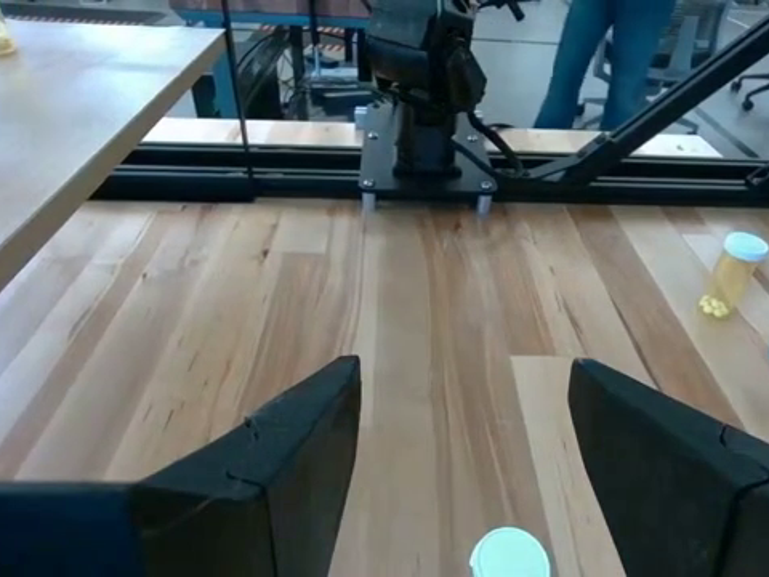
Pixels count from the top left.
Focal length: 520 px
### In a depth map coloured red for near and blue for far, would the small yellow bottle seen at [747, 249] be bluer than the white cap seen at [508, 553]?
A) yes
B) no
A

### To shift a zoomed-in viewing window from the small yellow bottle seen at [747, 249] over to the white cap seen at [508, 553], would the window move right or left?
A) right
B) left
B

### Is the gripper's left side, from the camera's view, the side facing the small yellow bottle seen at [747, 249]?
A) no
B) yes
A

